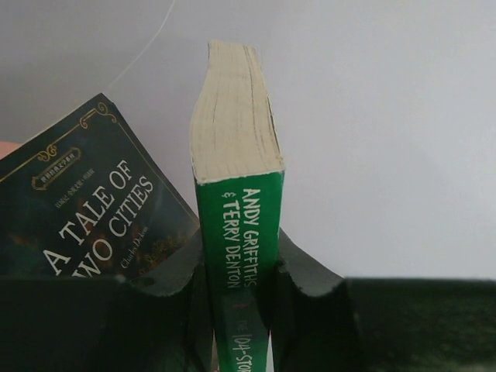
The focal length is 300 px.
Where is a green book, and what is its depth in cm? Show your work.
Position in the image: (238, 163)
Opposite edges: (198, 210), (280, 200)
Size in the image = sqrt((280 - 198)^2 + (210 - 200)^2) = 83 px
Real size ≈ 2.1 cm
Distance = focal length * real size / size in the image = 300 * 2.1 / 83 = 7.6 cm
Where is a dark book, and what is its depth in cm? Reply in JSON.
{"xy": [90, 207], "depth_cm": 17.5}
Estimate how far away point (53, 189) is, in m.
0.158
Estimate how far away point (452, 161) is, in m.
0.349
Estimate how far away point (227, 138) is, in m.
0.077
